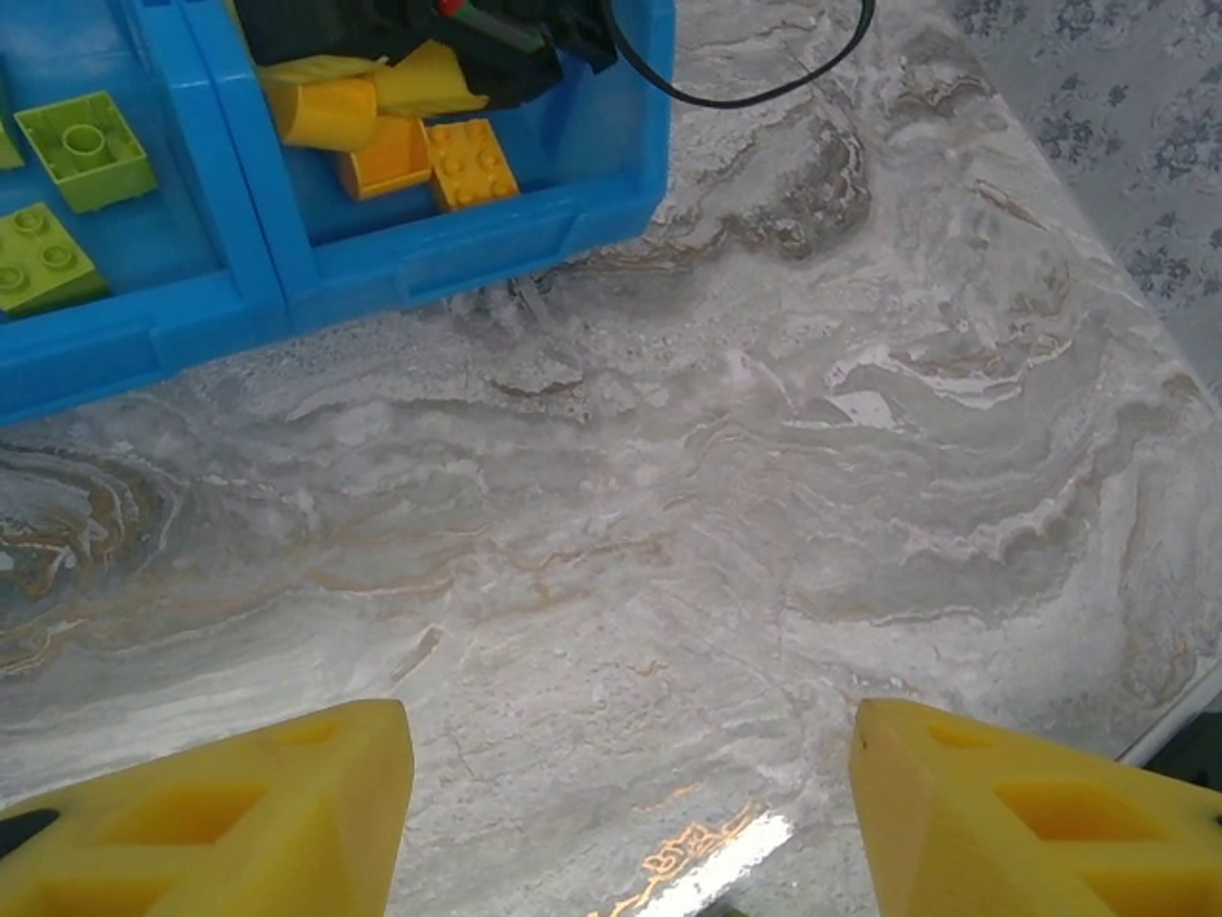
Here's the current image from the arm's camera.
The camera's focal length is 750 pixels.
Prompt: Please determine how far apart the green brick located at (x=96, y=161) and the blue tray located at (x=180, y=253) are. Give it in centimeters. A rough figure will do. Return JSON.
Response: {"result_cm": 4}

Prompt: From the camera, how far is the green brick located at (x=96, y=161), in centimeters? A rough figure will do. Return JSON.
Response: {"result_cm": 27}

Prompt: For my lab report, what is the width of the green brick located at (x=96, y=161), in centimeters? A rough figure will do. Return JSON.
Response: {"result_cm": 3}

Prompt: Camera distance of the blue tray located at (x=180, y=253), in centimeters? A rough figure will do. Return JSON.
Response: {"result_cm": 29}

